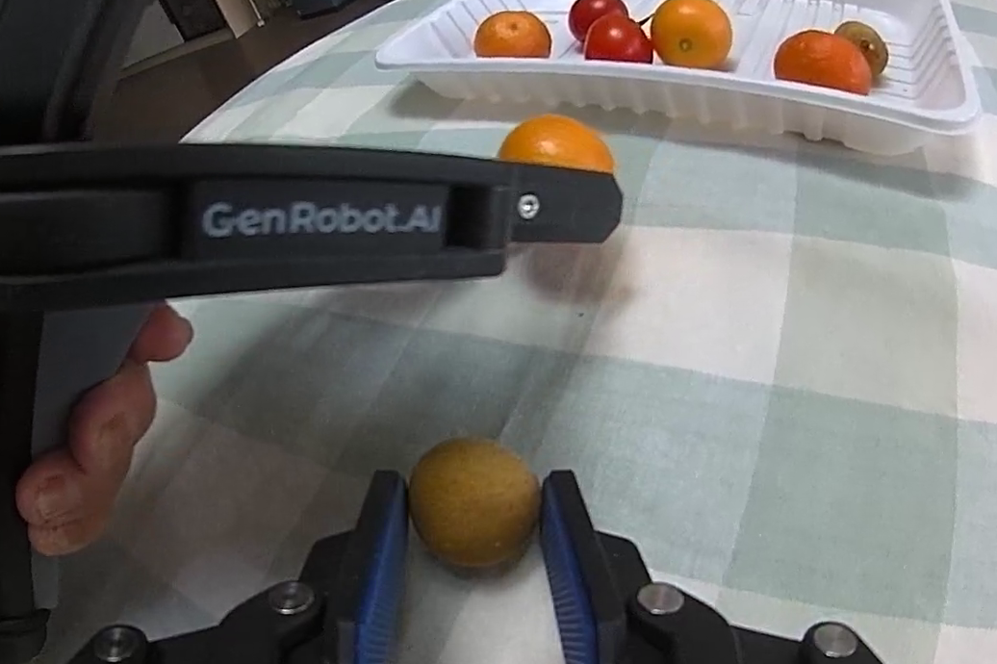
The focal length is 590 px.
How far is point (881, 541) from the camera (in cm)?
9.8
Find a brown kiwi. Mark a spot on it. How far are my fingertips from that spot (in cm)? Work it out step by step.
Where the fingertips would meet: pixel (475, 500), depth ≈ 12.9 cm
Brown kiwi: pixel (473, 515), depth ≈ 11.4 cm
Ahead = object depth − fingertip depth = 11.4 − 12.9 = -1.5 cm
Right of the fingertips ≈ 0.0 cm
Down from the fingertips ≈ -0.1 cm
Distance = √(ahead² + right² + down²) = √((-1.5)² + 0.0² + (-0.1)²) = 1.5 cm
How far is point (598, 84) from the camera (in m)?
0.223
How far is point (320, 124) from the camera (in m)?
0.312
